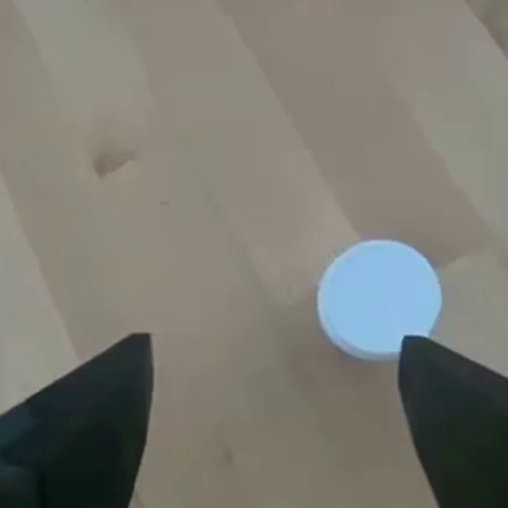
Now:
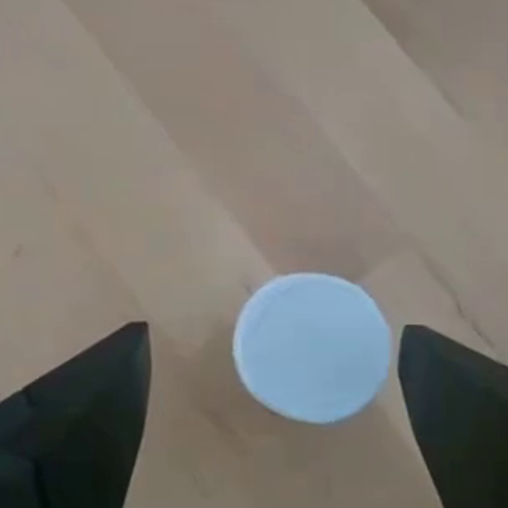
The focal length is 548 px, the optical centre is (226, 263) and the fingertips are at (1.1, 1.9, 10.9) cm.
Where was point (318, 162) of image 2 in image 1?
[417, 160]
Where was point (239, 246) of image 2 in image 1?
[338, 224]
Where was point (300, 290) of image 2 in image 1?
[375, 253]
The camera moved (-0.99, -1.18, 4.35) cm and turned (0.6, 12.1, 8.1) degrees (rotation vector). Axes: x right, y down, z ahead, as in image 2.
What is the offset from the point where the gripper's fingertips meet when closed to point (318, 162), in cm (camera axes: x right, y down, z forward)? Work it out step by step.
Match in image 1: (417, 160)
Lens distortion: small
Without the rotation = (417, 160) rotated by (-0.6, -12.1, -8.1) degrees = (280, 154)
Disparity in x = 280 - 318 = -38 px
Pixels from centre = 280 - 226 = 54 px
Depth = (focal length · move right - pixels from centre · move ahead) / disparity = (548 · (-0.99) - 54 · 4.35) / (-38) = (-542.52 - 234.9) / (-38) = -777.42 / (-38) = 20.5 cm
Right of the camera = (x - centre x) · depth / focal length = (318 - 226) · 20.5 / 548 = 3.4 cm
Down from the camera = (y - centre y) · depth / focal length = (162 - 263) · 20.5 / 548 = -3.8 cm
From the fingertips = (right, down, depth) - fingertips = (3.4, -3.8, 20.5) - (1.1, 1.9, 10.9) = (2.3, -5.7, 9.6) cm
Between the fingers? no
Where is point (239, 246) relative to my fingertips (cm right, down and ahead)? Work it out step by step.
Match in image 1: (338, 224)
Lens distortion: small
Without the rotation = (338, 224) rotated by (-0.6, -12.1, -8.1) degrees = (215, 223)
Disparity in x = 215 - 239 = -24 px
Pixels from centre = 215 - 226 = -11 px
Depth = (focal length · move right - pixels from centre · move ahead) / disparity = (548 · (-0.99) - (-11) · 4.35) / (-24) = (-542.52 - (-47.85)) / (-24) = -494.67 / (-24) = 20.6 cm
Right of the camera = (x - centre x) · depth / focal length = (239 - 226) · 20.6 / 548 = 0.5 cm
Down from the camera = (y - centre y) · depth / focal length = (246 - 263) · 20.6 / 548 = -0.6 cm
From the fingertips = (right, down, depth) - fingertips = (0.5, -0.6, 20.6) - (1.1, 1.9, 10.9) = (-0.6, -2.5, 9.7) cm
Between the fingers? no
